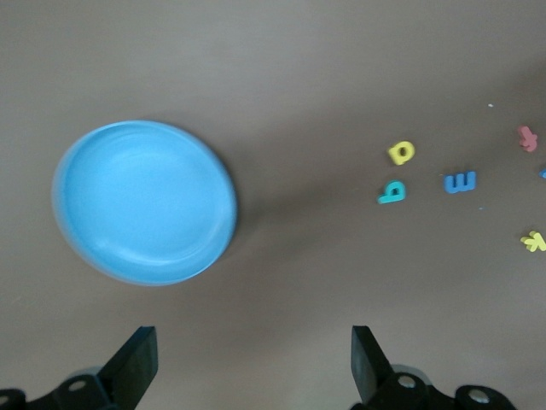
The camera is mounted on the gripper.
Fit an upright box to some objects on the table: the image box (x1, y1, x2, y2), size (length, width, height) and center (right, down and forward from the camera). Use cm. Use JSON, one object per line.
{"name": "blue plate", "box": [52, 120, 236, 285], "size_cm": [19.7, 19.7, 2.5], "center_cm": [-14.6, 0.1, 38.9]}

